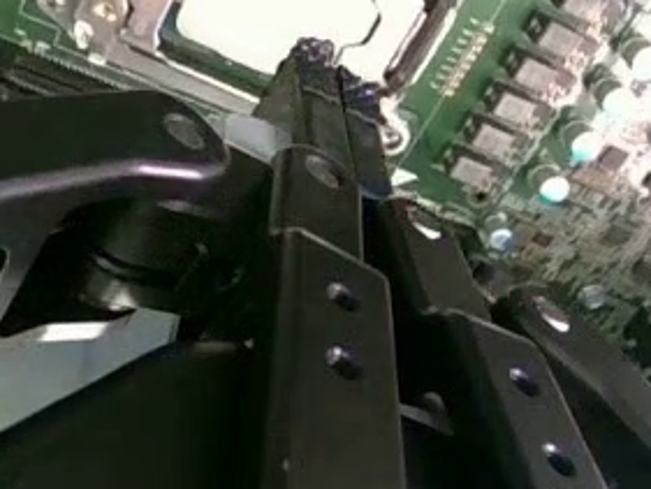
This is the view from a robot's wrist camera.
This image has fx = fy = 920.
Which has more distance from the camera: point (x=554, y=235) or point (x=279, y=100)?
That would be point (x=554, y=235).

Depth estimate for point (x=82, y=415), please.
Estimated at 7 cm.

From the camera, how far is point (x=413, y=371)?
About 10 cm from the camera.

